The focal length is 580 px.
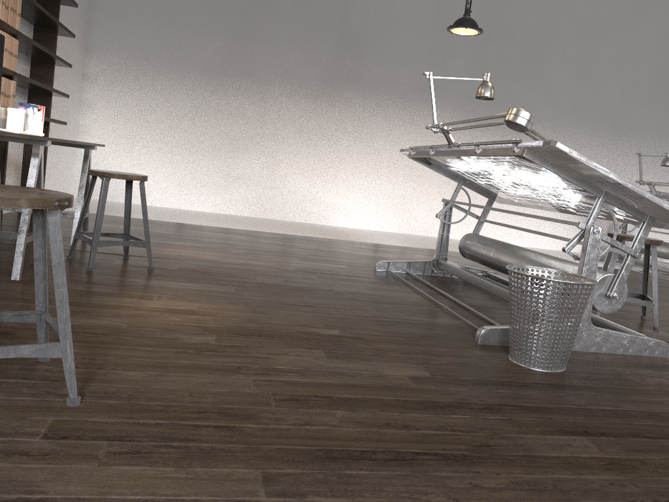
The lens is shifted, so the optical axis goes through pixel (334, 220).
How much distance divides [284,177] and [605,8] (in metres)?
5.01

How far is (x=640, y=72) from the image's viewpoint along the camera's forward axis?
8.18m

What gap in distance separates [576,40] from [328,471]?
8027mm

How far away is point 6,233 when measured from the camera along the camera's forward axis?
2.76 metres

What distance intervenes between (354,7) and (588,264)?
18.3 ft

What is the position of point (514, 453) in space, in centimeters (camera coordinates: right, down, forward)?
(47, 61, 151)

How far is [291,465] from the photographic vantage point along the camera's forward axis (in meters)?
1.30

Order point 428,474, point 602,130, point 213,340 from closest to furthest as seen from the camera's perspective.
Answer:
point 428,474 < point 213,340 < point 602,130

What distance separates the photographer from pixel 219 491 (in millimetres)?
1163

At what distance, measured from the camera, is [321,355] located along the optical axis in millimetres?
2119

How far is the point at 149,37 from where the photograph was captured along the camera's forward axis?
22.6 ft

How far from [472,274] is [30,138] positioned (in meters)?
2.61

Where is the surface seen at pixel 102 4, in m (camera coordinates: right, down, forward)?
(-2.70, -2.52, 6.74)

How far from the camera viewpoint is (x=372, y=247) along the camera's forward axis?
568 cm

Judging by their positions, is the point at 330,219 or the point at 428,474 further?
the point at 330,219

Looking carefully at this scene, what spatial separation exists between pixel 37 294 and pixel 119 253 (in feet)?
6.49

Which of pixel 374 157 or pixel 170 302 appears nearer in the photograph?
pixel 170 302

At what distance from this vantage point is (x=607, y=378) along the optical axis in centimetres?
228

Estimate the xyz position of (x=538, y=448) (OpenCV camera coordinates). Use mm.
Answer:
(552, 614, 1564)

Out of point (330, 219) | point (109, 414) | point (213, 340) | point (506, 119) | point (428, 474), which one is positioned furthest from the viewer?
point (330, 219)

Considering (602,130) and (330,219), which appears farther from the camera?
(602,130)

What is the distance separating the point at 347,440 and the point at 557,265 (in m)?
2.01

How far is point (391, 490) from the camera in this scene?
1.25m
